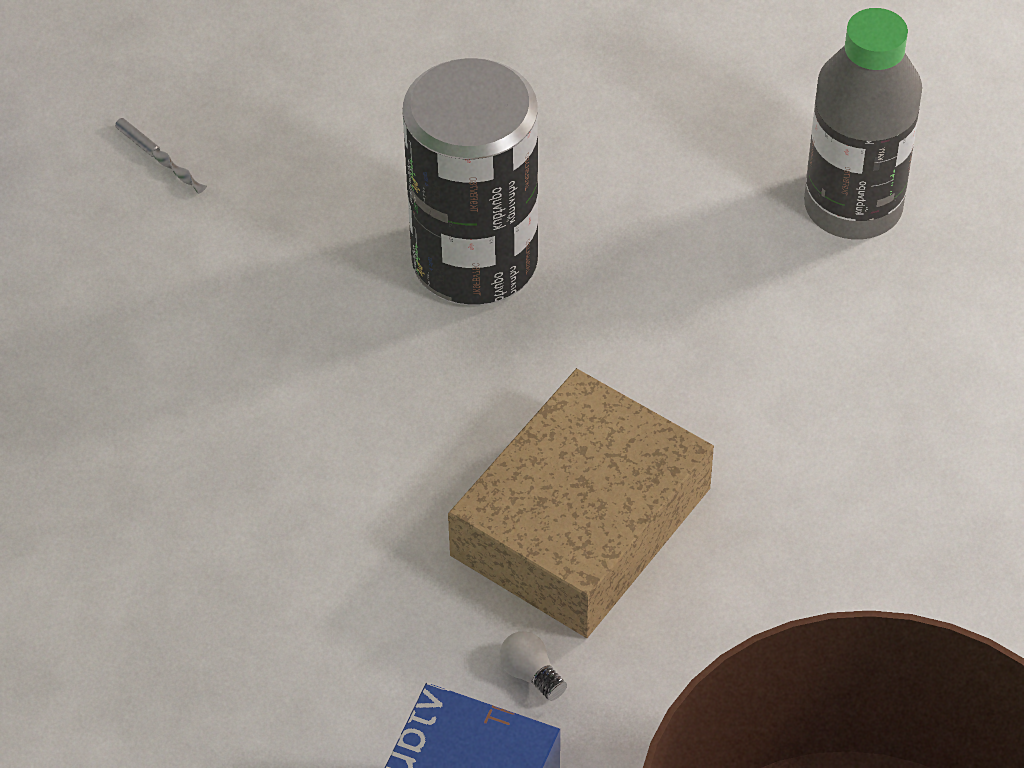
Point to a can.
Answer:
(472, 180)

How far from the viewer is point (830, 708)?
4.027 ft

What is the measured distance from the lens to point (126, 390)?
54.75 inches

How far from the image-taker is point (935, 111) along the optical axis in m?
1.499

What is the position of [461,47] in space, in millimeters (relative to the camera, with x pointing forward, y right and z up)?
(1531, -28, 187)

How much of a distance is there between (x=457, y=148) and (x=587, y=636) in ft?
0.794

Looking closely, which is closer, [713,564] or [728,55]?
[713,564]

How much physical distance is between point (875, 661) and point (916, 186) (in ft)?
1.169

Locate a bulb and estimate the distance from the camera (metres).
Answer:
(531, 663), 1.271 metres

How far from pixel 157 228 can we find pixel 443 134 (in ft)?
0.665

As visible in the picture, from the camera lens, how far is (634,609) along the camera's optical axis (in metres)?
1.309

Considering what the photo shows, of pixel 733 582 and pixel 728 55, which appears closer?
pixel 733 582

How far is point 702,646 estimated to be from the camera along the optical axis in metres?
1.297

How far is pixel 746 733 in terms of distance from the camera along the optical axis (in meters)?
1.222

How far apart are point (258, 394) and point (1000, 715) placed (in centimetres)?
41.6

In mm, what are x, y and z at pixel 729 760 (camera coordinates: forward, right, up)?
(1231, 97, -168)

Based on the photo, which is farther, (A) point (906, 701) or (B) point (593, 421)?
(B) point (593, 421)

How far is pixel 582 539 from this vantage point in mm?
1288

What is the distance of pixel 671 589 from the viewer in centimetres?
131.6
